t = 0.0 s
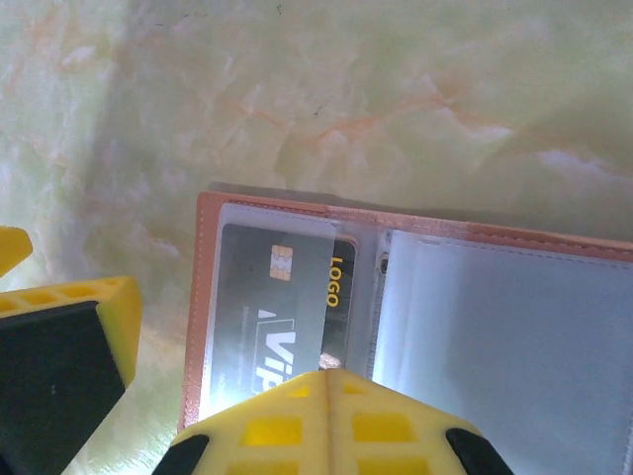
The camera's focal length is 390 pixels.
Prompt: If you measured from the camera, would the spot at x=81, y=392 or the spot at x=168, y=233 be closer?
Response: That's the spot at x=81, y=392.

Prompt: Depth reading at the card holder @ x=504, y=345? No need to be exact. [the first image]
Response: I'd estimate 4 inches.

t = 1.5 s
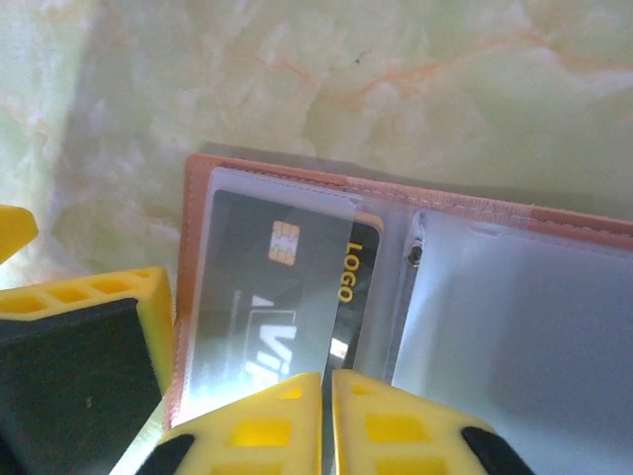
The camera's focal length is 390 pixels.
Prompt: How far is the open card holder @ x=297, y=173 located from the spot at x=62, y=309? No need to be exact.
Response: Just about 3 inches.

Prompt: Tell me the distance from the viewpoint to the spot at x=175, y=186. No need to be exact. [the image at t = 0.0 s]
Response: About 7 inches.

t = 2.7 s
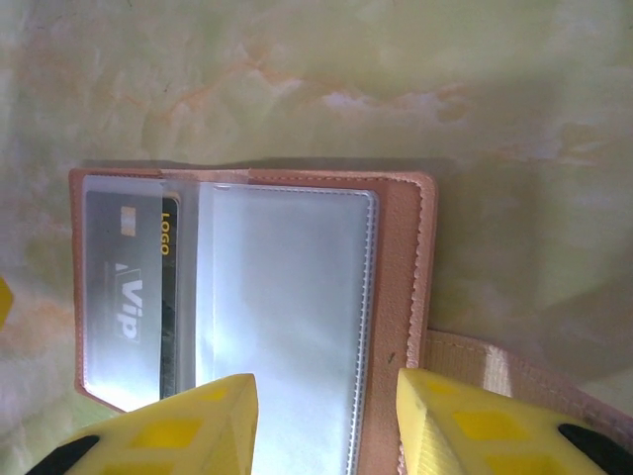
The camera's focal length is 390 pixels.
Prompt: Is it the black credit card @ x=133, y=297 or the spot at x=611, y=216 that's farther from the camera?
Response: The black credit card @ x=133, y=297 is further away.

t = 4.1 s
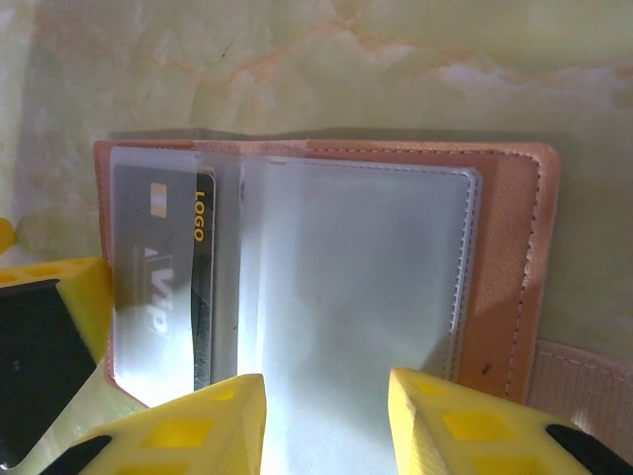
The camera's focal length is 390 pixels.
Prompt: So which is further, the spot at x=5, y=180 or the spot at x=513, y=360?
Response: The spot at x=5, y=180 is further away.

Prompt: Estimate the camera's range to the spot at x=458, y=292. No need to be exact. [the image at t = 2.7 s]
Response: It's 4 inches away.

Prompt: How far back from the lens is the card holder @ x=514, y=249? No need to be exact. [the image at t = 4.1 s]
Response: About 3 inches.

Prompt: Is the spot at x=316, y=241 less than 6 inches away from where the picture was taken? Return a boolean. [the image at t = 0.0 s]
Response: true

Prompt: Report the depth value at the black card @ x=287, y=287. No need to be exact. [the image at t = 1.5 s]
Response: I'd say 4 inches.

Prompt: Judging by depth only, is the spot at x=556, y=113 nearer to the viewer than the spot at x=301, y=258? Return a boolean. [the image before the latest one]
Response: true

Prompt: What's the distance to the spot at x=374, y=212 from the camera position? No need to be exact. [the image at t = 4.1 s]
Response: Around 4 inches.

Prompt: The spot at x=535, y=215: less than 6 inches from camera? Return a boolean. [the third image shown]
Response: true

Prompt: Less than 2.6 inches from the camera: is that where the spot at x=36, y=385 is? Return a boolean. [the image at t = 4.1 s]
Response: false

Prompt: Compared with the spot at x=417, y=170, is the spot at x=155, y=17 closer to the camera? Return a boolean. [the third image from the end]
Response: false

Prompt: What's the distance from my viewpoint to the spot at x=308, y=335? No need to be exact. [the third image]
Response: Somewhere near 5 inches.

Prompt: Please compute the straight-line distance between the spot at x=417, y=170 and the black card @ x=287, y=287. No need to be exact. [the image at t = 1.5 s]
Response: Just about 2 inches.

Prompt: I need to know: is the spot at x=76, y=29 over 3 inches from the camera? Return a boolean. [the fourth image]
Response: true

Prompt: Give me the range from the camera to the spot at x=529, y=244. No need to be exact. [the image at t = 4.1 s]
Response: Roughly 3 inches.

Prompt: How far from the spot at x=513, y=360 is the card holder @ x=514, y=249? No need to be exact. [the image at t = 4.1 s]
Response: My estimate is 1 inch.

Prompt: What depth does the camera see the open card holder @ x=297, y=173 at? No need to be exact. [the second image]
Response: I'd say 4 inches.

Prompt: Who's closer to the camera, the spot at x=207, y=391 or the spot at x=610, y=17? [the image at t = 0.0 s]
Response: The closer one is the spot at x=610, y=17.

